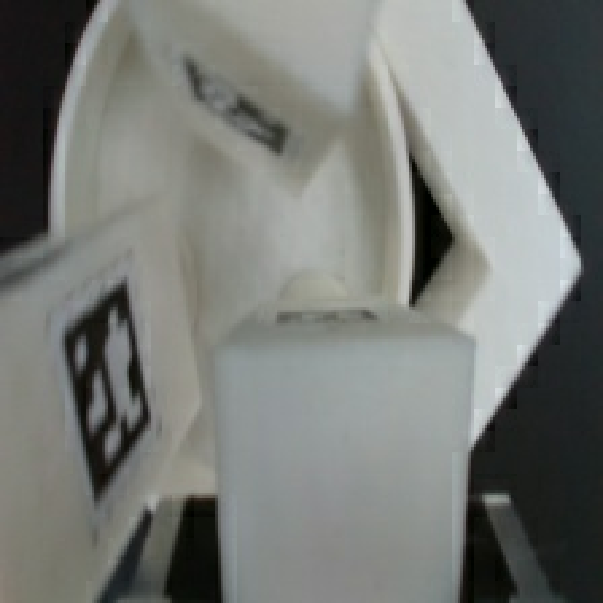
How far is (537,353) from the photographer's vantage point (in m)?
0.158

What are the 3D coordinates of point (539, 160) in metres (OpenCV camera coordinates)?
(0.082, -0.027, 0.149)

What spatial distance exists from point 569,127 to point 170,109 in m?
0.135

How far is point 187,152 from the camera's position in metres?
0.140

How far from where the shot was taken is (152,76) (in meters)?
0.133

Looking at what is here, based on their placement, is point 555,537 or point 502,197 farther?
point 555,537

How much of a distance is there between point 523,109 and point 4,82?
0.574 ft

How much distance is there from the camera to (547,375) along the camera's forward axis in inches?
6.28

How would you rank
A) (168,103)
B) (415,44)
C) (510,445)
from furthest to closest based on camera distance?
(510,445)
(168,103)
(415,44)

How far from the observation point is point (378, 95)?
0.393 feet

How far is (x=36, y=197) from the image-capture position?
0.146 meters

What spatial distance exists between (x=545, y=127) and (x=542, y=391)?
0.055 meters

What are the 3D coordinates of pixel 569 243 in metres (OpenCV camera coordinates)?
(0.077, -0.009, 0.125)

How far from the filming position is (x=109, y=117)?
13.2 cm

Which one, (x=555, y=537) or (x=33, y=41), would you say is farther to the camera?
(x=555, y=537)

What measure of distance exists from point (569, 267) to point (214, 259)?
110mm

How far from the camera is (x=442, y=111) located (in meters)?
0.118

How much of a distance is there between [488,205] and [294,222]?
6.0 cm

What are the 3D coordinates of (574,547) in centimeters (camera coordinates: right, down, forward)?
(10.7, 5.6, 16.9)

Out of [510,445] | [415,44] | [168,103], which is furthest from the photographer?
[510,445]

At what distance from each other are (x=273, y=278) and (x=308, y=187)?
2.1 centimetres

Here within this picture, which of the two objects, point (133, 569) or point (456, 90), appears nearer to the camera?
point (456, 90)

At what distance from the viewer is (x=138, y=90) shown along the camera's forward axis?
13.3cm
